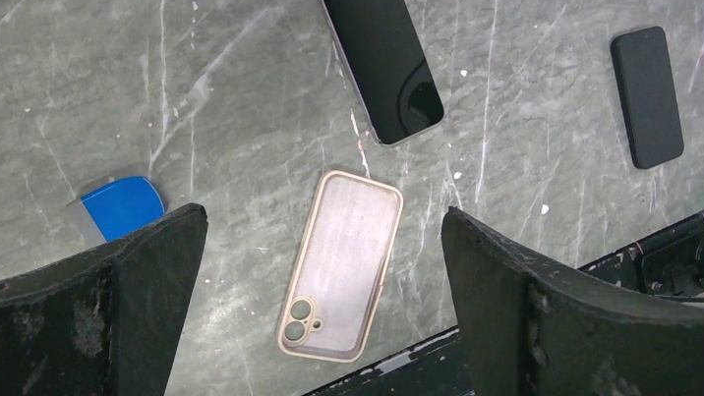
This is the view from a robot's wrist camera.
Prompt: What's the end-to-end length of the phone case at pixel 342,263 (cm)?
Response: 15.5 cm

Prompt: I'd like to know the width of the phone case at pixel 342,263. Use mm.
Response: 79 mm

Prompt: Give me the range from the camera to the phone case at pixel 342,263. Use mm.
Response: 357 mm

